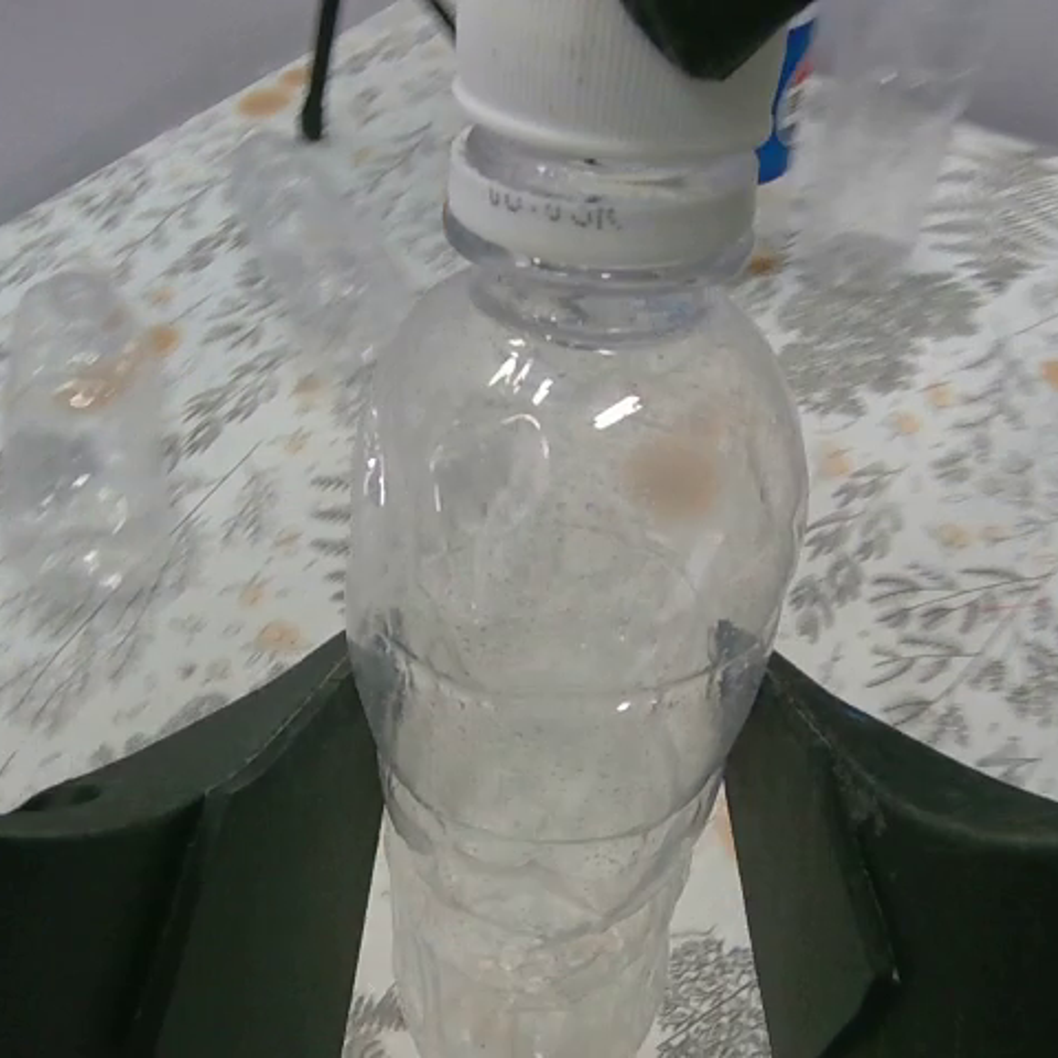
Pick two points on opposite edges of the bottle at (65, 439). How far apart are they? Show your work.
Physical size ≈ 8.2 cm
Endpoints: (3, 443), (161, 433)
Size in pixels = √((161 - 3)² + (443 - 433)²) = 158 px
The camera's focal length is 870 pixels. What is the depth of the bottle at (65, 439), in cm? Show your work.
Distance from the camera = focal length · physical size / size in pixels = 870 · 8.2 / 158 = 45.2 cm
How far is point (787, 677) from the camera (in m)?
0.115
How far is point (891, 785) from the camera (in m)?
0.080
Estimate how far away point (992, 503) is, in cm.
40.5
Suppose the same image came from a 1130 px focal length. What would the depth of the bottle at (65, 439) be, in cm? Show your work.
Distance from the camera = focal length · physical size / size in pixels = 1130 · 8.2 / 158 = 58.6 cm
